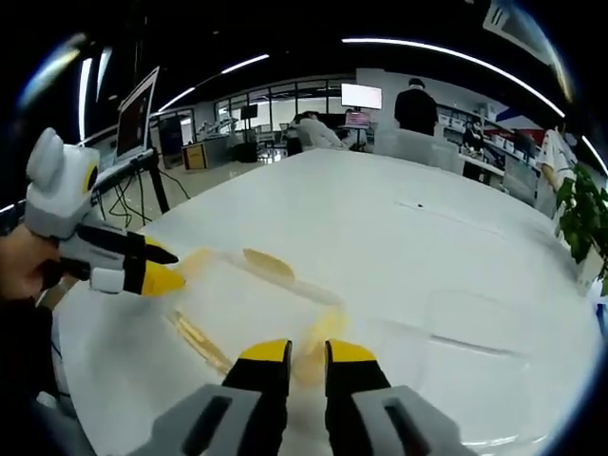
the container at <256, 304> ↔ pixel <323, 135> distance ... 2.028 metres.
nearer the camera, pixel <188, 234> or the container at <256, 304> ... The container at <256, 304>.
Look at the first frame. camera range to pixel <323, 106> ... 4.002 metres.
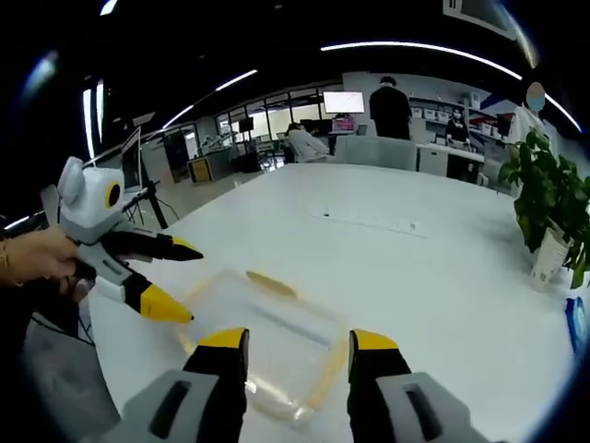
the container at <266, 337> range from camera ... 0.216 metres.
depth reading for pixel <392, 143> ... 0.792 metres.
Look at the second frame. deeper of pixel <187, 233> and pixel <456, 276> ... Pixel <187, 233>.
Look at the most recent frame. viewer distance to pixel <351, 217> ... 0.452 metres.
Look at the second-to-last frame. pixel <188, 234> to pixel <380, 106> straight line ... 2.854 metres.
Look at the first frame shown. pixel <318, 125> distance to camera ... 1.774 metres.
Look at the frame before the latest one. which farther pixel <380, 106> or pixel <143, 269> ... Pixel <380, 106>.
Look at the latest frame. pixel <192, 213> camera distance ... 0.636 metres.
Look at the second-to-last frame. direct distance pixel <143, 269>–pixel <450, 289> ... 0.306 metres.
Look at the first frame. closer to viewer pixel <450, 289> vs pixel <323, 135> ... Pixel <450, 289>.
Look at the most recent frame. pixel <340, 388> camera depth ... 0.149 metres.
